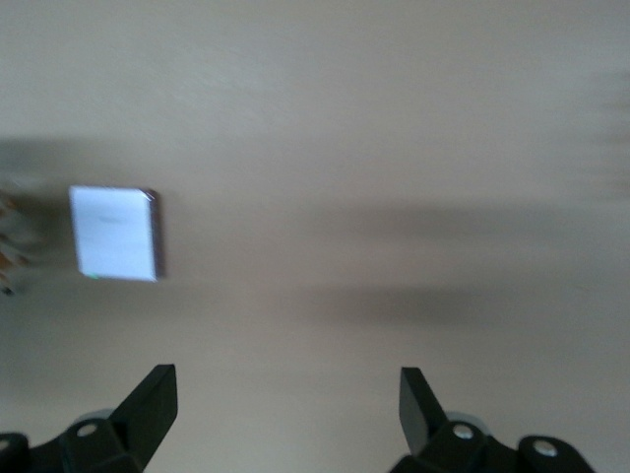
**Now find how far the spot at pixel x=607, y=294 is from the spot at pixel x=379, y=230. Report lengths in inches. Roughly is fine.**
I'd say 9 inches.

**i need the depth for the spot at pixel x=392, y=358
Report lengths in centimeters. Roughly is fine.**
I'd estimate 37 centimeters.

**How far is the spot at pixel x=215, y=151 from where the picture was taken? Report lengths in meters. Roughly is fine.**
Somewhere near 0.34 meters.

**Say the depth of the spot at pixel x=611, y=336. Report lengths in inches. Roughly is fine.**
Looks like 14 inches.

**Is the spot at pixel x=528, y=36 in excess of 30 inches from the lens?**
No

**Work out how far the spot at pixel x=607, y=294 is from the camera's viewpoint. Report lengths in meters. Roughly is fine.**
Somewhere near 0.35 meters.

